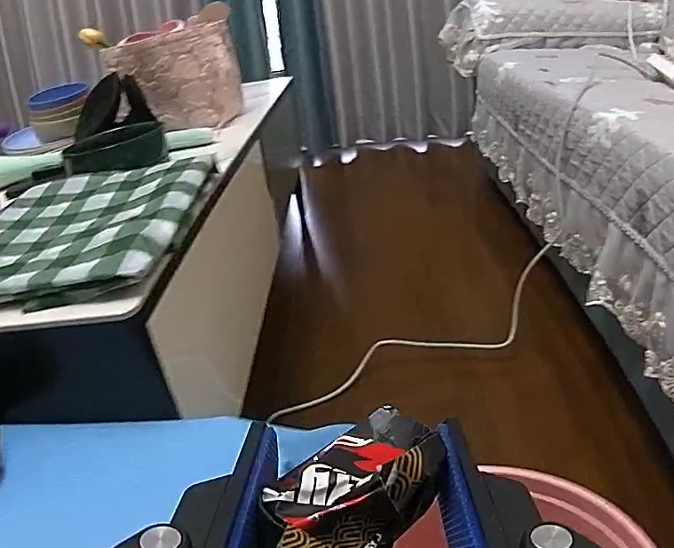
Need depth of pixel <610, 10> from the camera.
roughly 140.0 centimeters
Need depth of pixel <366, 293> from the camera.
roughly 113.3 centimeters
Need depth of pixel <282, 38> from the camera.
roughly 196.0 centimeters
Need depth of pixel <469, 246> from the camera.
roughly 127.4 centimeters
Need depth of pixel <188, 242> from the camera.
roughly 47.4 centimeters
Need depth of pixel <363, 333> from the camera.
roughly 100.2 centimeters
